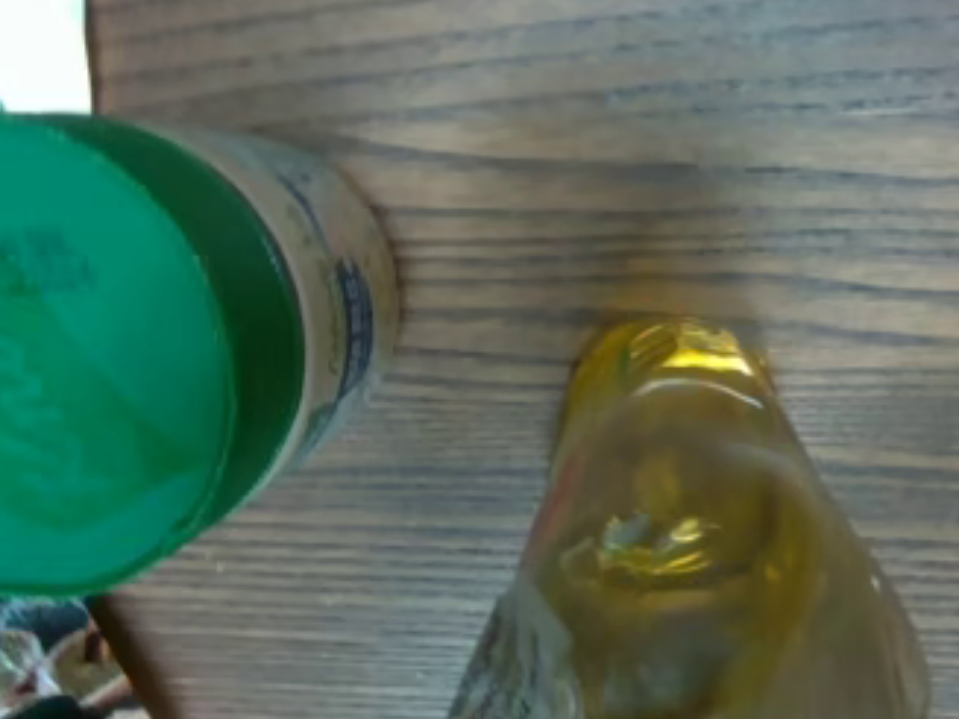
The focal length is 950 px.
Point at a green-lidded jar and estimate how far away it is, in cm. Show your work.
Pixel: (80, 294)
Edge pixels: (77, 118), (77, 594)
Size in the image = 594 - 118 = 476 px
True size ≈ 6.4 cm
Depth = focal length * true size / size in the image = 950 * 6.4 / 476 = 12.8 cm
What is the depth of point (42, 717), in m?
0.086
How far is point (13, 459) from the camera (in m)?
0.127
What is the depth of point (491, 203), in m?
0.198
